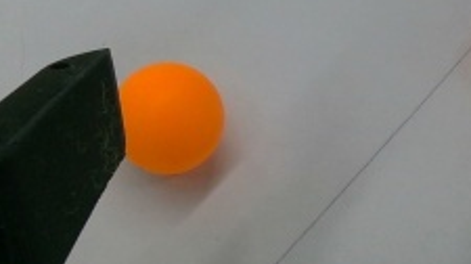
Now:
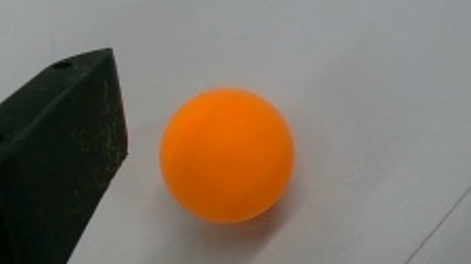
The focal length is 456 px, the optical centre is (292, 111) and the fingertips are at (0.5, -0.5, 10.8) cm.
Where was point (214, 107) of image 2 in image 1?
[154, 78]
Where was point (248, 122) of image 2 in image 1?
[185, 91]
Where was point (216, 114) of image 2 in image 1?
[156, 83]
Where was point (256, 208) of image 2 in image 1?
[191, 162]
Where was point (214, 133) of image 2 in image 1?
[156, 100]
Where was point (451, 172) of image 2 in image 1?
[368, 132]
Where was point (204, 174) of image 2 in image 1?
[144, 131]
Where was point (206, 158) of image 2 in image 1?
[146, 117]
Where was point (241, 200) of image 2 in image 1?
[176, 150]
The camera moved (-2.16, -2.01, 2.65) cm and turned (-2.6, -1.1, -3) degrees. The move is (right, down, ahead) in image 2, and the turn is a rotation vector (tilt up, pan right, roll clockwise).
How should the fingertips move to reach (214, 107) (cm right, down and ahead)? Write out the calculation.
In image 1: (154, 78)
Lens distortion: small
Without the rotation = (154, 78) rotated by (2.6, 1.1, 3) degrees = (165, 50)
Disparity in y = 50 - 107 = -57 px
Pixels from centre = 50 - 111 = -61 px
Depth = (focal length × move down - pixels from centre × move ahead) / disparity = (456 × (-2.01) - (-61) × 2.65) / (-57) = (-916.56 - (-161.65)) / (-57) = -754.91 / (-57) = 13.2 cm
Right of the camera = (x - centre x) × depth / focal length = (214 - 292) × 13.2 / 456 = -2.3 cm
Down from the camera = (y - centre y) × depth / focal length = (107 - 111) × 13.2 / 456 = -0.1 cm
From the fingertips = (right, down, depth) - fingertips = (-2.3, -0.1, 13.2) - (0.5, -0.5, 10.8) = (-2.8, 0.4, 2.4) cm
Between the fingers? no
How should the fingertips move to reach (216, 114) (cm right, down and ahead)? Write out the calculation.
In image 1: (156, 83)
Lens distortion: small
Without the rotation = (156, 83) rotated by (2.6, 1.1, 3) degrees = (167, 56)
Disparity in y = 56 - 114 = -58 px
Pixels from centre = 56 - 111 = -55 px
Depth = (focal length × move down - pixels from centre × move ahead) / disparity = (456 × (-2.01) - (-55) × 2.65) / (-58) = (-916.56 - (-145.75)) / (-58) = -770.81 / (-58) = 13.3 cm
Right of the camera = (x - centre x) × depth / focal length = (216 - 292) × 13.3 / 456 = -2.2 cm
Down from the camera = (y - centre y) × depth / focal length = (114 - 111) × 13.3 / 456 = 0.1 cm
From the fingertips = (right, down, depth) - fingertips = (-2.2, 0.1, 13.3) - (0.5, -0.5, 10.8) = (-2.7, 0.6, 2.5) cm
Between the fingers? no
